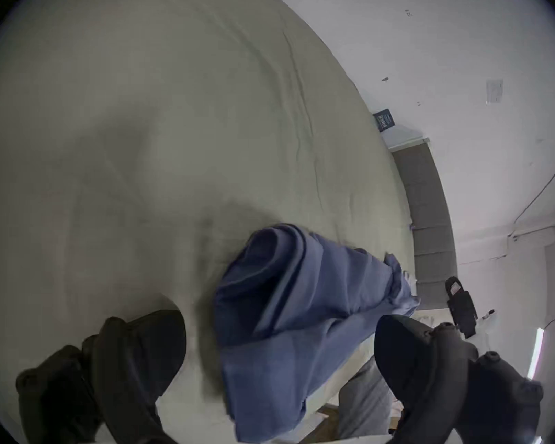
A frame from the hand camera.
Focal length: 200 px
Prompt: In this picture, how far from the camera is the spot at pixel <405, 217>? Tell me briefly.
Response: Looking through the camera, the spot at pixel <405, 217> is about 89.7cm away.

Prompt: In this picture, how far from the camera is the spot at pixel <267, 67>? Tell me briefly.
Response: Looking through the camera, the spot at pixel <267, 67> is about 19.2cm away.

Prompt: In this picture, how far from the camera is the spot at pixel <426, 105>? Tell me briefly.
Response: Looking through the camera, the spot at pixel <426, 105> is about 85.8cm away.

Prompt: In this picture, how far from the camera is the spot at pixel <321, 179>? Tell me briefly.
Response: Looking through the camera, the spot at pixel <321, 179> is about 23.1cm away.

